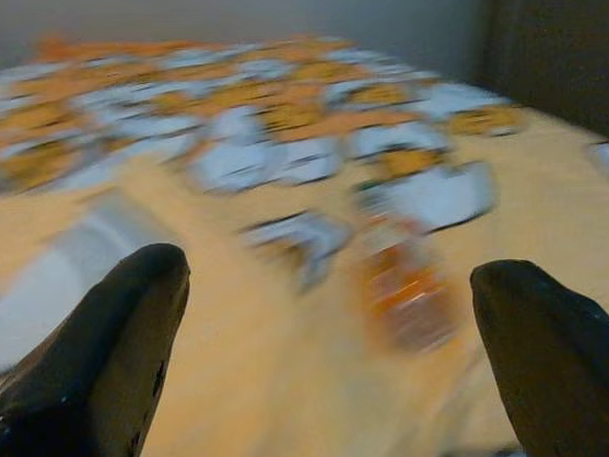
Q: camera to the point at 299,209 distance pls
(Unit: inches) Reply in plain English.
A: The estimated depth of the point at 299,209 from the camera is 17.5 inches.
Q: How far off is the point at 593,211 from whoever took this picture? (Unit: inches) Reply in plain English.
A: The camera sees the point at 593,211 at a depth of 17.6 inches.
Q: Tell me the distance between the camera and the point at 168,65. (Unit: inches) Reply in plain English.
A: The point at 168,65 appears at a camera distance of 37.3 inches.
